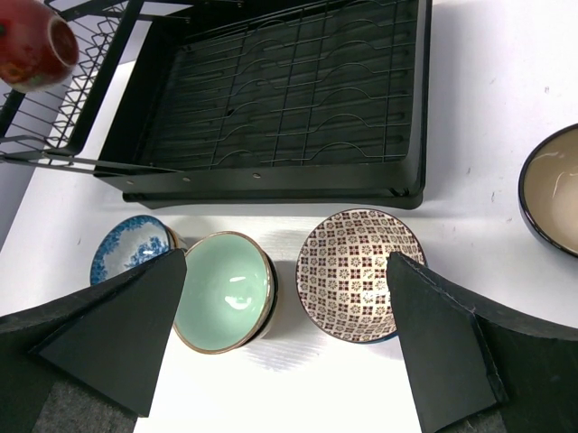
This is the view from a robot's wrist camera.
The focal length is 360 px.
Determine whether the patterned bowl at (341, 262) must be displaced right or left in the image frame to align with the gripper. -> Left
Which is positioned closer to the gripper's fingertips, the green bowl at (228, 297) or the black ridged dish rack at (290, 101)? -> The green bowl
I need the image direction: is the patterned bowl at (341, 262) up or down from the black ridged dish rack at (290, 101) in this shot? -> Down
